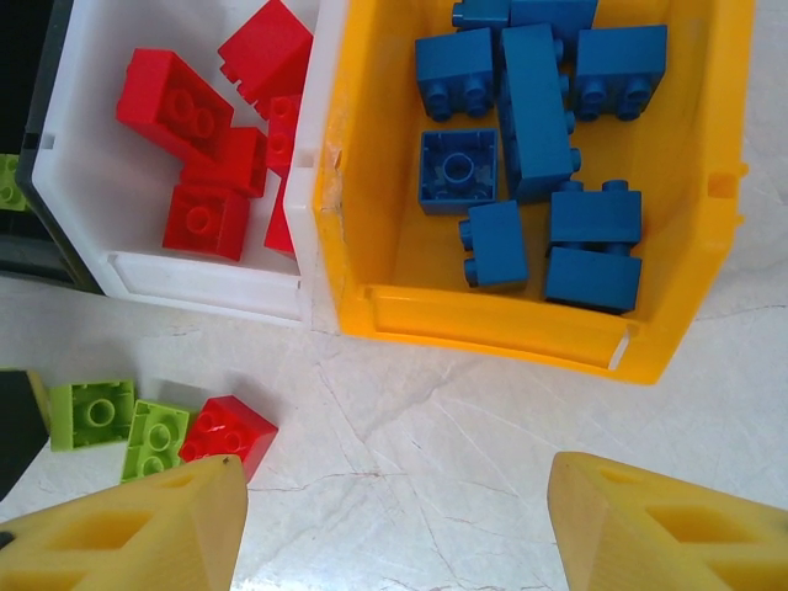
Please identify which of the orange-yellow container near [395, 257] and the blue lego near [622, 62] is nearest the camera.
the blue lego
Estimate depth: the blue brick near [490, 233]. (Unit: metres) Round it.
Close to 0.18m.
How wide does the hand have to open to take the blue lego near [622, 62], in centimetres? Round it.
Something like 3cm.
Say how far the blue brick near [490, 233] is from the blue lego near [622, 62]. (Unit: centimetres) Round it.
Around 8cm, point to point.
